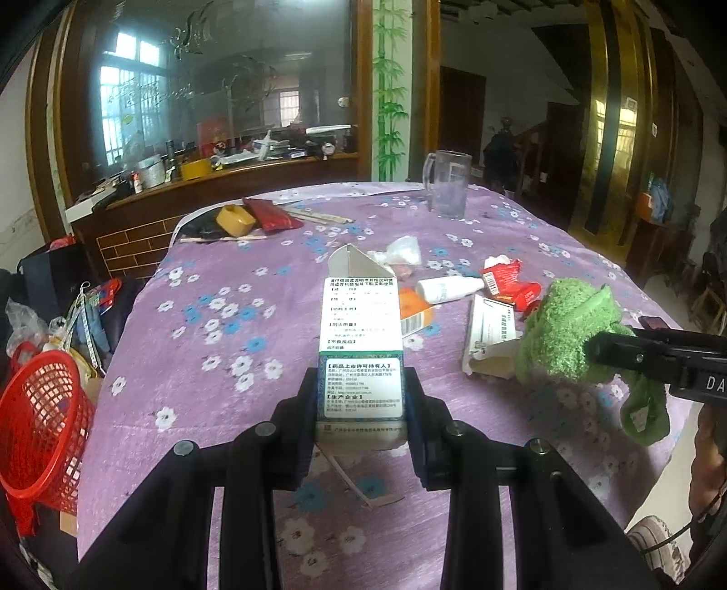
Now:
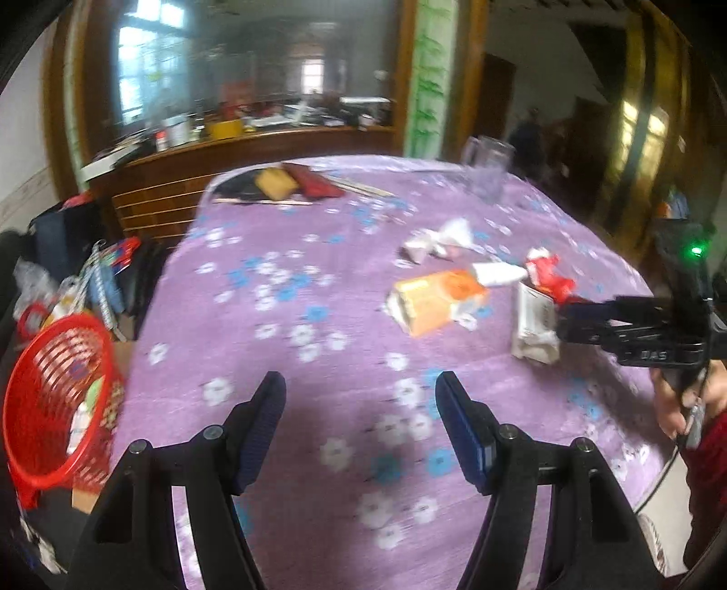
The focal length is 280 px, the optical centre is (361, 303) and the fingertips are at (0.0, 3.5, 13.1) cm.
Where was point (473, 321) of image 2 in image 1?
[419, 341]
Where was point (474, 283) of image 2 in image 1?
[419, 301]
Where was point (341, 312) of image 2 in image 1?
[280, 342]
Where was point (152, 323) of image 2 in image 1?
[116, 359]
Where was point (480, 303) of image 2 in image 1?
[427, 321]
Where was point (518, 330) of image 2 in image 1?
[469, 345]
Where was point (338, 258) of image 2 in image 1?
[284, 289]
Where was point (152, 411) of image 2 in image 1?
[111, 437]
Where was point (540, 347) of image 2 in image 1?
[494, 361]
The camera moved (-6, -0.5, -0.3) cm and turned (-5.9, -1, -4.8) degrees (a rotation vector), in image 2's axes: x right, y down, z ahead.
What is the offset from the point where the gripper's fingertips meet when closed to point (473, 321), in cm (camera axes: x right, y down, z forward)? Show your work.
In image 1: (419, 341)
Lens distortion: too large to triangulate
Estimated depth: about 28.6 cm
Right of the camera: about 12.2 cm
Down from the camera: about 2.0 cm
Offset = (right, down, depth) - fingertips = (12.2, 2.0, 28.6) - (0.0, 3.5, 13.1) = (12.2, -1.5, 15.5) cm
Between the fingers? no
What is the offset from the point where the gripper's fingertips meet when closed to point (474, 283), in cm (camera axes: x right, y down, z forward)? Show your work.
In image 1: (419, 301)
Lens distortion: too large to triangulate
Estimated depth: about 29.8 cm
Right of the camera: about 12.8 cm
Down from the camera: about -2.2 cm
Offset = (right, down, depth) - fingertips = (12.8, -2.2, 29.8) - (0.0, 3.5, 13.1) = (12.8, -5.7, 16.7) cm
Between the fingers? no
